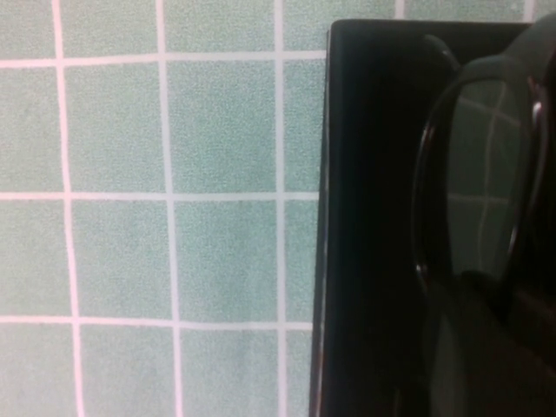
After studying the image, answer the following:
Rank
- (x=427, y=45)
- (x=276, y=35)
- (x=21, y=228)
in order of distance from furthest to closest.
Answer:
(x=21, y=228), (x=276, y=35), (x=427, y=45)

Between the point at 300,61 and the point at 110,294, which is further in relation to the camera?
the point at 110,294

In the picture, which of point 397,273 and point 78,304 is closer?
point 397,273

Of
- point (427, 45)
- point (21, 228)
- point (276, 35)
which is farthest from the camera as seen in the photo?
point (21, 228)

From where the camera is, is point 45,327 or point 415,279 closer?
point 415,279

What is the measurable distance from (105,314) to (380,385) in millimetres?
106

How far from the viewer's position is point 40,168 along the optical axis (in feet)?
0.643

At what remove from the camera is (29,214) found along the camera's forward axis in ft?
0.652

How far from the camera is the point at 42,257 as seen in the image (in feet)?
0.660

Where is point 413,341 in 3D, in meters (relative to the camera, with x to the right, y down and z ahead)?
(0.040, 0.036, 0.156)

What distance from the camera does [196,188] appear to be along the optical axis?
0.189 meters

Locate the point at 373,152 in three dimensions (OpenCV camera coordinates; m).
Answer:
(0.028, -0.020, 0.154)

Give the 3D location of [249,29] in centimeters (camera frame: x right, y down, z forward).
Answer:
(-0.9, -6.5, 17.9)

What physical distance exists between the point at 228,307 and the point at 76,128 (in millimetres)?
86

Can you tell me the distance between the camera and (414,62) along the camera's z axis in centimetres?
15.1

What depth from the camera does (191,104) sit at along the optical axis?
185 millimetres

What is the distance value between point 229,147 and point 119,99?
0.043 meters

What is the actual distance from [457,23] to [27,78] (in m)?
0.147

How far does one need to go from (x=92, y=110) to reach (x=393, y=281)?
12.1cm

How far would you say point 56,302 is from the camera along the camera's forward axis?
0.203 meters

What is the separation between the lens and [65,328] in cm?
20.4

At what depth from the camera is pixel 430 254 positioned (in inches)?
5.94
